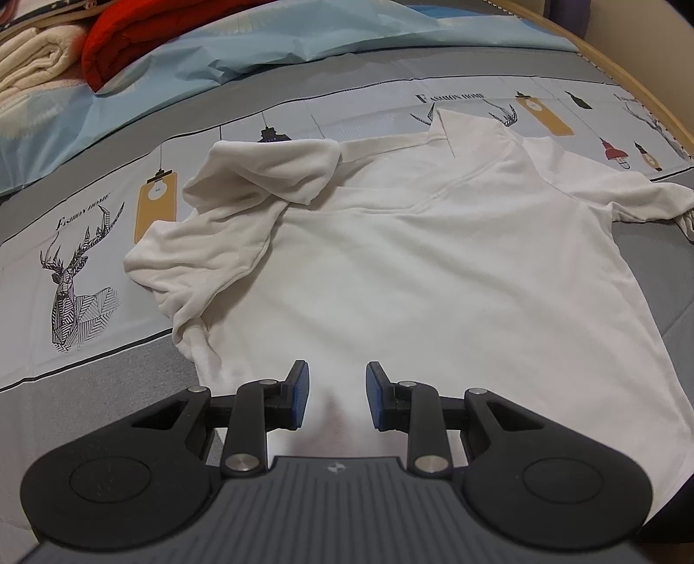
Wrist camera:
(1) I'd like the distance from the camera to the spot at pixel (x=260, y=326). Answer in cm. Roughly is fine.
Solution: It's roughly 27 cm from the lens.
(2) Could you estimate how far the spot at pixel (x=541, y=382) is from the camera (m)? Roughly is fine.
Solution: Depth: 0.22 m.
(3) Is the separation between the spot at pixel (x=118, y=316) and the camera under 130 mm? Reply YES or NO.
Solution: NO.
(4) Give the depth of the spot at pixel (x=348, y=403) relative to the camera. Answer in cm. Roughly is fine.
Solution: Somewhere near 23 cm.
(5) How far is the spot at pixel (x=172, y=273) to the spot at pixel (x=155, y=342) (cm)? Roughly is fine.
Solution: Best guess: 7 cm.
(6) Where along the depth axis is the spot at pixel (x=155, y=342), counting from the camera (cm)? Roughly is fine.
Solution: I'd say 26 cm.
